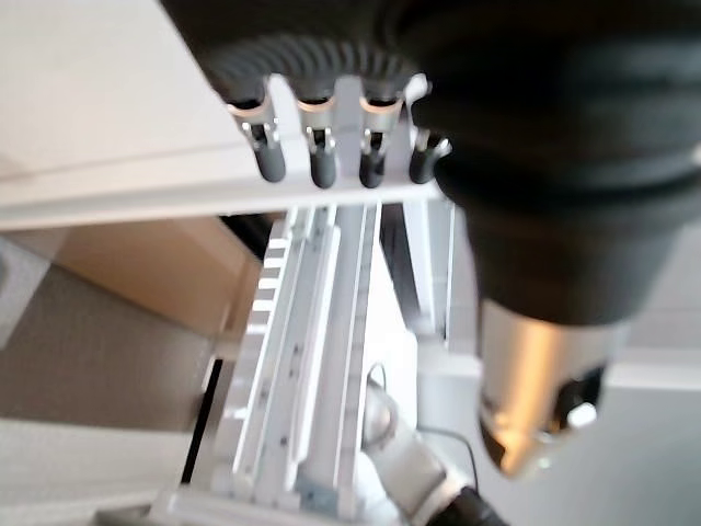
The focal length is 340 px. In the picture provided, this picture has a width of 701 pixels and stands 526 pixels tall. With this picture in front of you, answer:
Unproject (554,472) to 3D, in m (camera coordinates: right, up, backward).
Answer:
(0.468, -0.453, -0.819)

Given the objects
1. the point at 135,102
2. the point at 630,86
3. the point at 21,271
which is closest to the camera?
the point at 630,86

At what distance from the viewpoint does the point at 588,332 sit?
0.07m

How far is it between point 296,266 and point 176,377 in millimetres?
832

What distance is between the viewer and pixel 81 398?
2.697 feet

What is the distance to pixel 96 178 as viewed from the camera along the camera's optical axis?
0.43 meters

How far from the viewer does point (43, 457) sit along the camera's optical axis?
742 millimetres

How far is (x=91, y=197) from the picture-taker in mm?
459

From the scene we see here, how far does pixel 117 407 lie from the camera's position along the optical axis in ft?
2.96

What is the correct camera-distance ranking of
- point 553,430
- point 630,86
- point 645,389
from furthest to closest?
point 645,389 → point 553,430 → point 630,86

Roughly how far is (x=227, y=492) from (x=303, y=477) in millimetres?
79

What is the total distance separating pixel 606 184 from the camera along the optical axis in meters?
0.05

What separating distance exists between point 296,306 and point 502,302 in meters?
0.38

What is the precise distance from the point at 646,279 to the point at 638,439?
1031mm

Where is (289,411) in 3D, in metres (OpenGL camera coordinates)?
(-0.076, -0.142, -0.379)

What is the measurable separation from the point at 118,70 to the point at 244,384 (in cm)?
33.4

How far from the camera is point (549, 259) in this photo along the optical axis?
63mm

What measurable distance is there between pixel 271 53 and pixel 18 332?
0.95m

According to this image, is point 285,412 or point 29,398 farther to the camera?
point 29,398

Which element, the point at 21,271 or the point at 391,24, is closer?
the point at 391,24

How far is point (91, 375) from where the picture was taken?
84.1 cm

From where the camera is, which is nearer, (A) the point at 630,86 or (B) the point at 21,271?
(A) the point at 630,86

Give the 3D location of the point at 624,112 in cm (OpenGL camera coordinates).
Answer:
(3.5, 2.3, -4.5)
